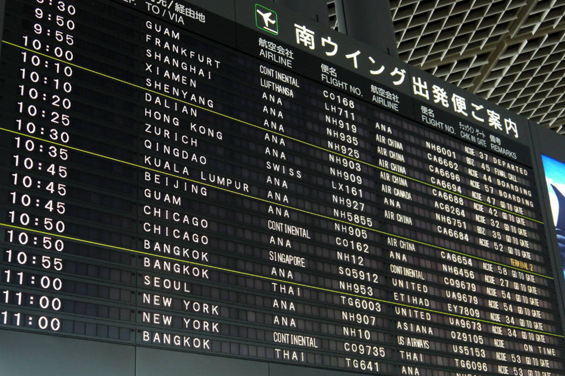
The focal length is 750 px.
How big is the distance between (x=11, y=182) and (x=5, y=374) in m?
1.34

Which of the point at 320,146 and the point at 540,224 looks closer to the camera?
the point at 320,146

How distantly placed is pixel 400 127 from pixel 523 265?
2.39 metres

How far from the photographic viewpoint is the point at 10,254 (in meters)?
5.03

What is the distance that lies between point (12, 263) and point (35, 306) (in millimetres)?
324

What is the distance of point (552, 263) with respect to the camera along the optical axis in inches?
382

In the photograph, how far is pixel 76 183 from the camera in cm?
559

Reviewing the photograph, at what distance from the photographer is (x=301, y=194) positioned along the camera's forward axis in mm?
7145

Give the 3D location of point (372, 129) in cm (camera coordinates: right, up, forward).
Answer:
(101, 65, 831)

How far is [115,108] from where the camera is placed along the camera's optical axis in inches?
240

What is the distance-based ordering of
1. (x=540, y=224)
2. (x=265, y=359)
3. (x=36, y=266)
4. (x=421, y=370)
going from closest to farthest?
(x=36, y=266) < (x=265, y=359) < (x=421, y=370) < (x=540, y=224)

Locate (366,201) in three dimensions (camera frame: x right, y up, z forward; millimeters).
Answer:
(876, -145, 7757)

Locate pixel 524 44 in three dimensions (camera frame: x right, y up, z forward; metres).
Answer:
(6.26, 3.71, 19.26)

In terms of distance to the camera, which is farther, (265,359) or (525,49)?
(525,49)

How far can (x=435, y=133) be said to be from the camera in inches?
358

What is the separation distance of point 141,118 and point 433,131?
4141 millimetres

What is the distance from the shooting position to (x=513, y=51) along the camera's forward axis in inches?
765

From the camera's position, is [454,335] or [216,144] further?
[454,335]

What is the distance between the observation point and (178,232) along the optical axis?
6007 mm

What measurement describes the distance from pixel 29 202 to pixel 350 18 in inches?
225

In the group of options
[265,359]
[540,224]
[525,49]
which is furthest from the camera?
[525,49]

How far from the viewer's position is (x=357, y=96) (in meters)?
8.39

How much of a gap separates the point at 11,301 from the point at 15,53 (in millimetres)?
1944
